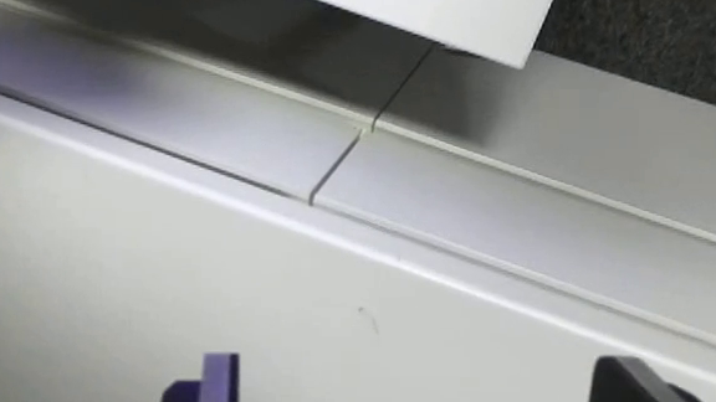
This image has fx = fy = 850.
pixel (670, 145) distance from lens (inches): 36
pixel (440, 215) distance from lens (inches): 23
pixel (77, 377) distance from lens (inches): 24
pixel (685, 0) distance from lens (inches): 52
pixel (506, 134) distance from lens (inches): 32
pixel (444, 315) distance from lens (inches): 21
